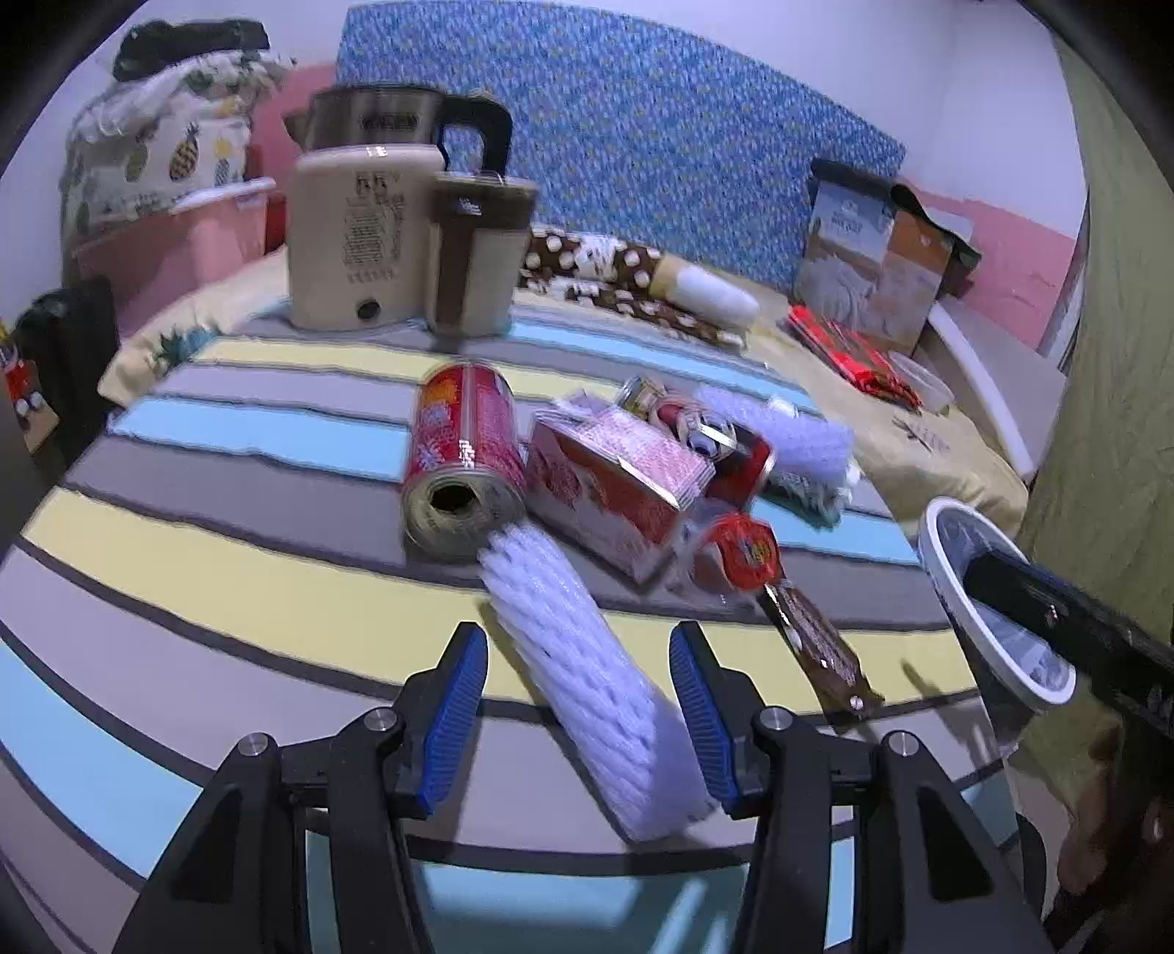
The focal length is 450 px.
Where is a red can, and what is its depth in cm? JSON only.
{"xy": [463, 470], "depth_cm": 15.7}
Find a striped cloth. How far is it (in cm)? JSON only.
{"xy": [221, 558], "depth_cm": 14.8}
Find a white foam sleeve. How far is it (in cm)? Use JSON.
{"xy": [588, 683], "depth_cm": 12.8}
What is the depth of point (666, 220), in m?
1.207
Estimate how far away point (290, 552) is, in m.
0.161
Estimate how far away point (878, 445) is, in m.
0.624
